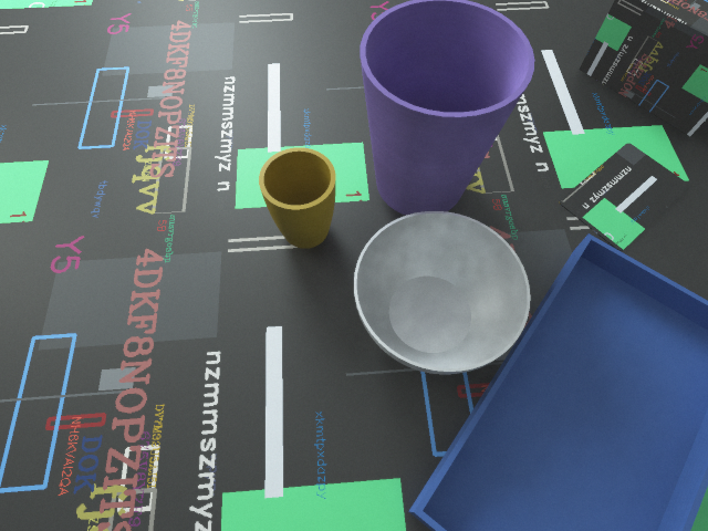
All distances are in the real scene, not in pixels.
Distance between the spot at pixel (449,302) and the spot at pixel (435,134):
11.0cm
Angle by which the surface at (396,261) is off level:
56 degrees
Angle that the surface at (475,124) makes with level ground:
83 degrees
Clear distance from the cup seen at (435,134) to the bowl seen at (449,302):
1.9cm
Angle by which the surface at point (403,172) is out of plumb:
7 degrees
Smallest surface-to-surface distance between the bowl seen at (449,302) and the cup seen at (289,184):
3.3cm
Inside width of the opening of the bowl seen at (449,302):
9.3cm
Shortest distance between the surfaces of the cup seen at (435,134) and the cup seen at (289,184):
3.0cm
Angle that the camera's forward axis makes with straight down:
27 degrees
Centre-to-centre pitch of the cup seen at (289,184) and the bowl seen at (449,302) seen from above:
10.3cm
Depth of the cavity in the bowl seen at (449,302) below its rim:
4.3cm
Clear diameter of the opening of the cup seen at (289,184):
3.9cm
